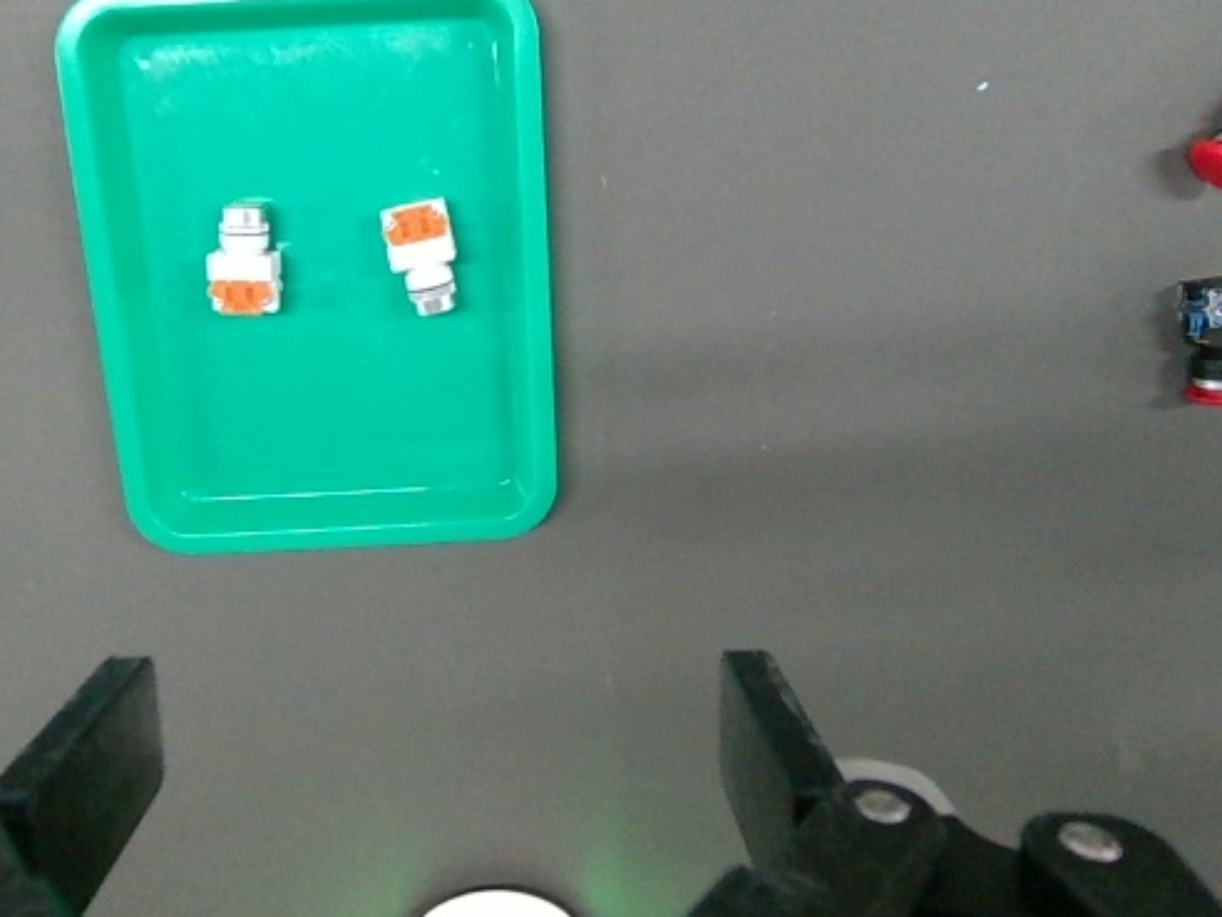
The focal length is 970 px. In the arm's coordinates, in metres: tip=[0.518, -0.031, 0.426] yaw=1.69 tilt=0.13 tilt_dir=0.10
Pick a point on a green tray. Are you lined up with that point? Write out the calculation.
Green tray: at (339, 418)
Where the gripper would land: (489, 303)
Error right in the picture ≈ -0.095 m
Error up in the picture ≈ -0.072 m
Picture right, in the arm's axes = (cos(yaw), sin(yaw)) = (cos(1.69), sin(1.69)) = (-0.119, 0.993)
Picture up, in the arm's axes = (-sin(yaw), cos(yaw)) = (-0.993, -0.119)
Move = error right × picture right + error up × picture up = -0.095 × (-0.119, 0.993) + (-0.072) × (-0.993, -0.119) = (0.083, -0.086) m
New position = tip + move = (0.518, -0.031) + (0.083, -0.086) = (0.601, -0.117) m
Distance to move = √(0.083² + (-0.086)²) = 0.120 m
Lined up (within 0.02 m)? 0.120 ≥ 0.02, so no
